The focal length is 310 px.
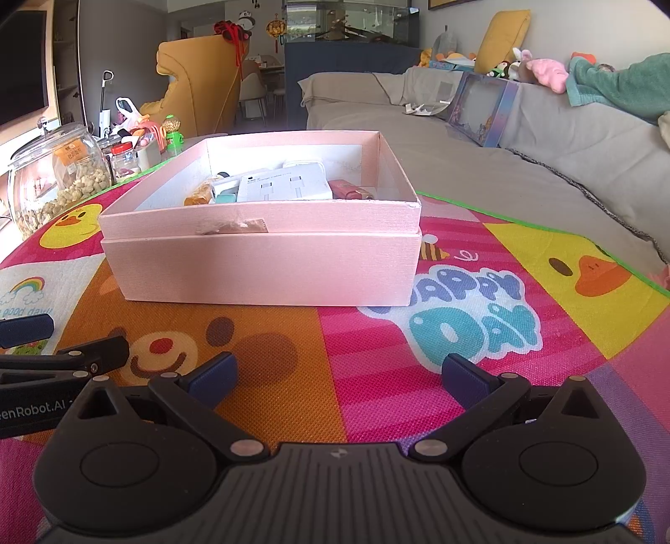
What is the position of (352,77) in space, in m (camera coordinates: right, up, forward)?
(0.087, 1.300, 1.669)

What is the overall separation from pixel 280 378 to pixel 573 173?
3.014ft

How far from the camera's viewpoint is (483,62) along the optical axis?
1.01m

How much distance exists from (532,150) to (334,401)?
3.399ft

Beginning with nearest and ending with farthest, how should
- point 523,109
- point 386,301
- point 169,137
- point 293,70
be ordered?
point 386,301
point 523,109
point 169,137
point 293,70

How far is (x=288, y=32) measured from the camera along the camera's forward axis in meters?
1.64

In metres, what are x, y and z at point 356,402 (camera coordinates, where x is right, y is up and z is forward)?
(0.008, -0.055, 0.136)

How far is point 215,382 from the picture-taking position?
103 millimetres

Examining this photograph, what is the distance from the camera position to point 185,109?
5.051 ft

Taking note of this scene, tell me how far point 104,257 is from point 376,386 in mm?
266

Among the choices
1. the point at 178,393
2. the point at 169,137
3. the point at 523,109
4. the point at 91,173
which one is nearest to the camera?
the point at 178,393

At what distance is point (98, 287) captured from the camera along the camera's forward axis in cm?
19.8

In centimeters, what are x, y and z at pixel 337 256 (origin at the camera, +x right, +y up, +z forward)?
(0.0, 1.3, 16.2)

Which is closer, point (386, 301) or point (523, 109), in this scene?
point (386, 301)

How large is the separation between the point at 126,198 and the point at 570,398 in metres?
0.26

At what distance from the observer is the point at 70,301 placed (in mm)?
185

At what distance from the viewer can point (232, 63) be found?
1.49 m

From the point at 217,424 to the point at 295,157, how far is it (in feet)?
0.97

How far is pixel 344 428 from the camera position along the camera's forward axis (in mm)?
125

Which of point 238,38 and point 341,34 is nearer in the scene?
point 238,38

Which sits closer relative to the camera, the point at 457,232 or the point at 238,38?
the point at 457,232

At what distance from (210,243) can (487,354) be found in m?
0.16

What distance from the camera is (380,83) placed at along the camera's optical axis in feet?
5.50
